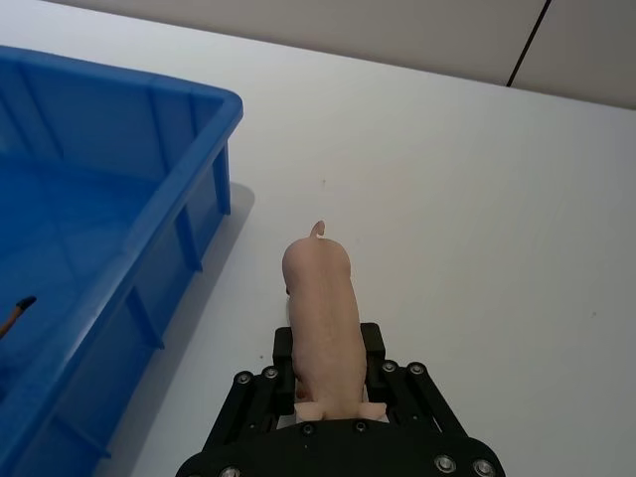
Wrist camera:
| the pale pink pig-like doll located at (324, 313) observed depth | 153 mm |
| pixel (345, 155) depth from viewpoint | 308 mm |
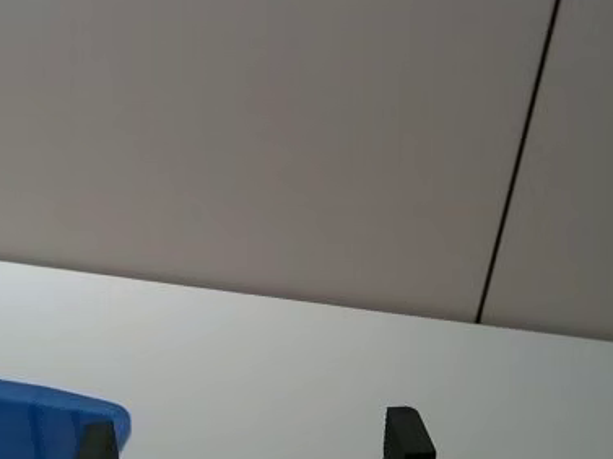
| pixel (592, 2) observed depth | 450 mm |
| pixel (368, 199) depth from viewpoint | 518 mm |
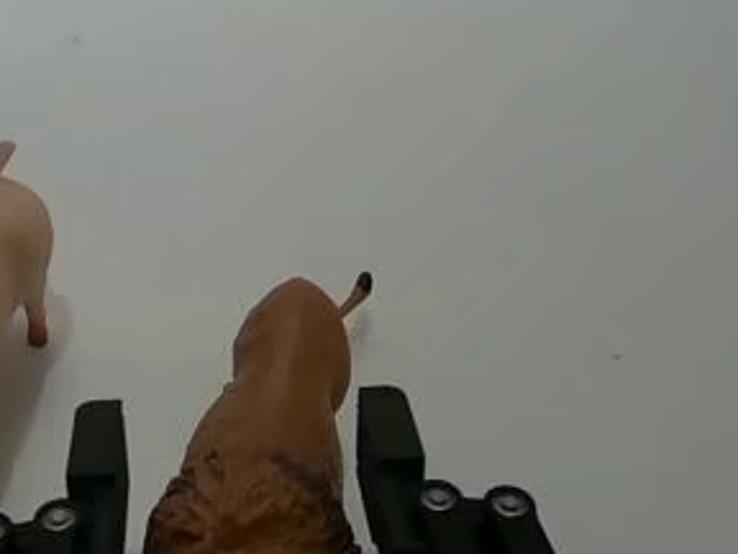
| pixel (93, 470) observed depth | 152 mm |
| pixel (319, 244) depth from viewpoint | 279 mm |
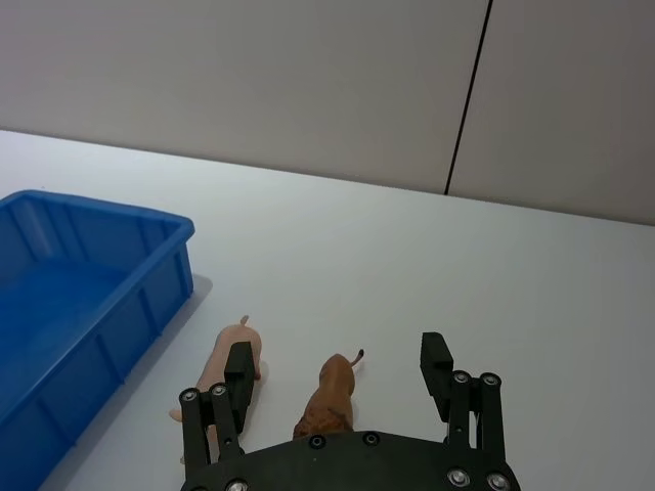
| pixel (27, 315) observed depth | 337 mm |
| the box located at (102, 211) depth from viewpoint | 346 mm |
